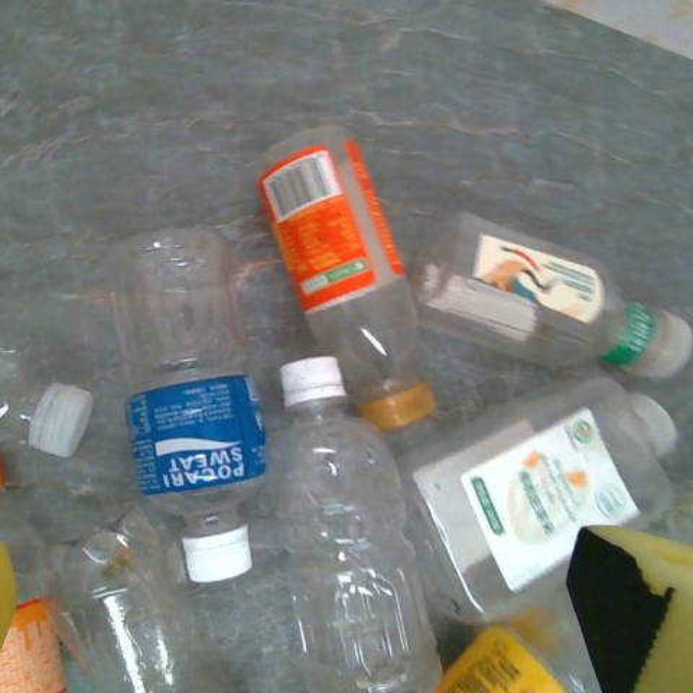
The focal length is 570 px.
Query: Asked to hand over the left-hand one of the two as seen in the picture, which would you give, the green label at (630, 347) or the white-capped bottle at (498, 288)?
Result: the white-capped bottle
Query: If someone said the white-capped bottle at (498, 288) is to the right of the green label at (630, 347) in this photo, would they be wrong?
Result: yes
